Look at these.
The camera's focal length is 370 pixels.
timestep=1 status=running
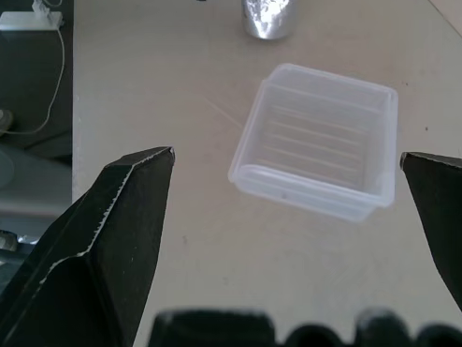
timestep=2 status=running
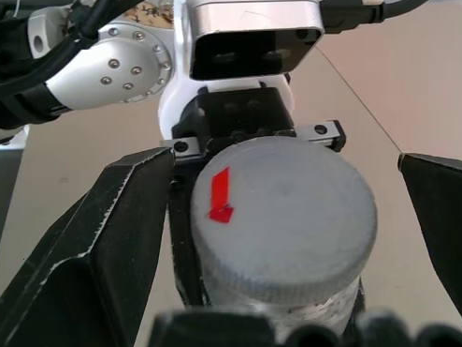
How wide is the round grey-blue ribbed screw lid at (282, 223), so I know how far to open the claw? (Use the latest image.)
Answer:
4.6 cm.
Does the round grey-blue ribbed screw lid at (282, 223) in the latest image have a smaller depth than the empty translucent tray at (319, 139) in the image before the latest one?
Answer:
Yes.
